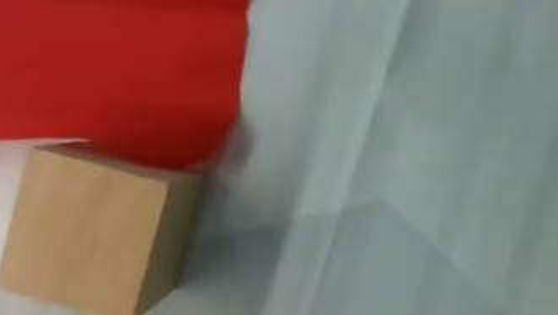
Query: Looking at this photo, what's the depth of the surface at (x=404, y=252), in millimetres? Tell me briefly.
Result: 367 mm.
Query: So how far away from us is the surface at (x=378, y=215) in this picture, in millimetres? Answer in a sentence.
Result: The depth is 368 mm.
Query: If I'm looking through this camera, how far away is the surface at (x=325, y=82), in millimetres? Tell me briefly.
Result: 366 mm.
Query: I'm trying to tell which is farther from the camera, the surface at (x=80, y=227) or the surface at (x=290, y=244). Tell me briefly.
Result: the surface at (x=290, y=244)
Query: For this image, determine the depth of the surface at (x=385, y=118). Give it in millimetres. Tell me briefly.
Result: 364 mm or so.
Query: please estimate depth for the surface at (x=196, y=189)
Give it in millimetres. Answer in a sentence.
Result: That's 366 mm.
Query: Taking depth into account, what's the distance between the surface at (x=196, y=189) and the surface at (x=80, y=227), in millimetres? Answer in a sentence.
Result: That's roughly 60 mm.
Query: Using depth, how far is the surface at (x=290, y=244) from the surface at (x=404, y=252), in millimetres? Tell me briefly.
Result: Estimated: 55 mm.
